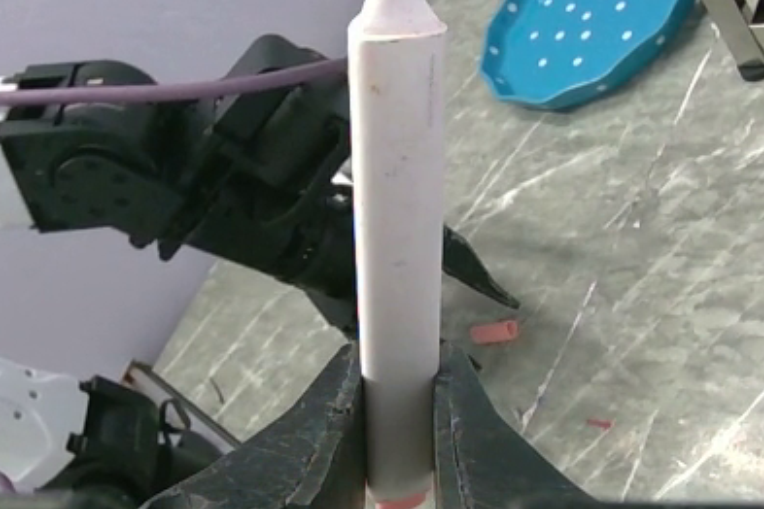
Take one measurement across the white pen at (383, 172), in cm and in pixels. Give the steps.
Real size ≈ 1.3 cm
Endpoints: (352, 172), (442, 172)
Size in pixels = 442 - 352 = 90 px
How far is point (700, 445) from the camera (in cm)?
38.1
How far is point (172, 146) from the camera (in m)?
0.363
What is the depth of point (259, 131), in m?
0.360
